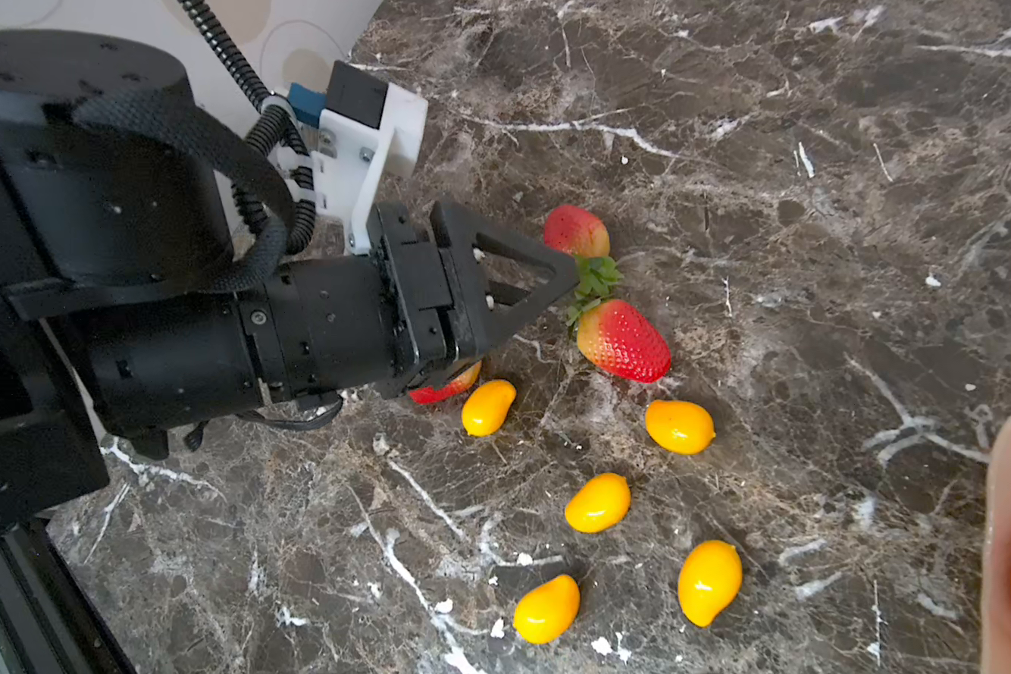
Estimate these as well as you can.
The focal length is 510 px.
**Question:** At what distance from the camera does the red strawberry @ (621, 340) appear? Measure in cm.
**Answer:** 29.2 cm

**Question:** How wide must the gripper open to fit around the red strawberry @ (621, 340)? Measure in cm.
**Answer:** 3.7 cm

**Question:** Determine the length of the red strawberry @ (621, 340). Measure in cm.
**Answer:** 5.5 cm

